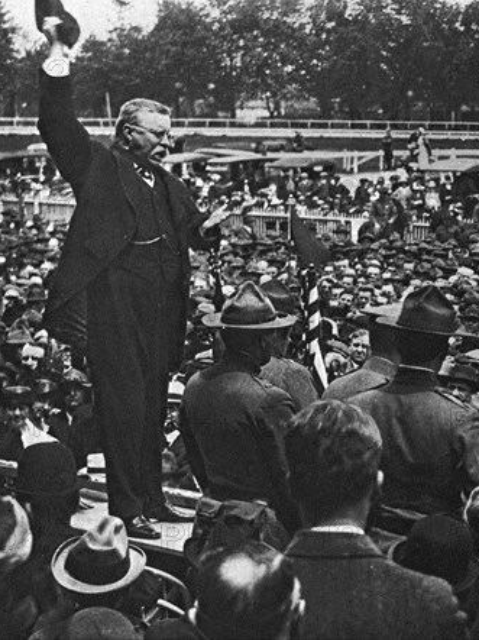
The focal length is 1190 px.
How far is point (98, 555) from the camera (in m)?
4.035
